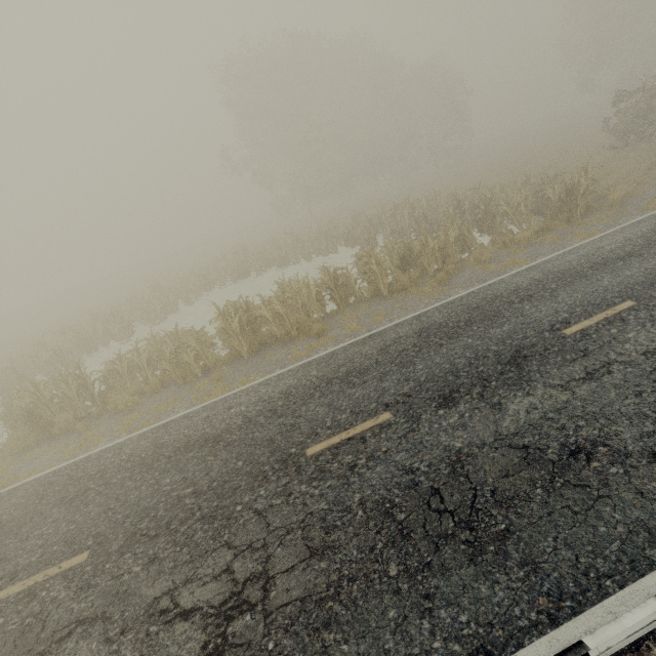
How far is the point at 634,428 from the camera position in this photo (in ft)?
15.3

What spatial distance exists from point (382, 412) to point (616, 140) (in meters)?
28.2

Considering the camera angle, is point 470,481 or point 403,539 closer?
point 403,539

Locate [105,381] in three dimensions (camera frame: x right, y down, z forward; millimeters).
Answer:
(-8337, 2012, 12266)

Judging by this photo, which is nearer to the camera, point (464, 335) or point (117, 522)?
point (117, 522)

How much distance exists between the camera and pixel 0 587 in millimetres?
5637

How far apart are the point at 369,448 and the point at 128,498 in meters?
4.99

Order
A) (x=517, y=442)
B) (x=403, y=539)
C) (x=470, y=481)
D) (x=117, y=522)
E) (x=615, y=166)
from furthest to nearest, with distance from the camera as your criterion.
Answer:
(x=615, y=166), (x=117, y=522), (x=517, y=442), (x=470, y=481), (x=403, y=539)

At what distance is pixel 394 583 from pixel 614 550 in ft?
8.06

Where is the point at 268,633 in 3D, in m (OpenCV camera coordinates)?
(-0.71, 3.63, 3.89)

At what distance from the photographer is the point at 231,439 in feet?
23.9

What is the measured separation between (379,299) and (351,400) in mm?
5917

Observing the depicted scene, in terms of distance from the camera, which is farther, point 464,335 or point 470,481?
point 464,335

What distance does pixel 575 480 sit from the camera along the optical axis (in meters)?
4.33

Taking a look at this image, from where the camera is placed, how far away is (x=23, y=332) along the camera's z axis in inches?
1257

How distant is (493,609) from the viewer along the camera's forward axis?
3488 mm

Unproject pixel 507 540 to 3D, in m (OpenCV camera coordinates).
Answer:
(2.18, 2.58, 3.97)

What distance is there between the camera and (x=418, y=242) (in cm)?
1238

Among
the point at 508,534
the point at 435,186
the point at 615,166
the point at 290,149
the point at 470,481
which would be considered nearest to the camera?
the point at 508,534

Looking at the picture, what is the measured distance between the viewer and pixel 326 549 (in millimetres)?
4512

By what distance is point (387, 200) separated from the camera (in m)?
33.8
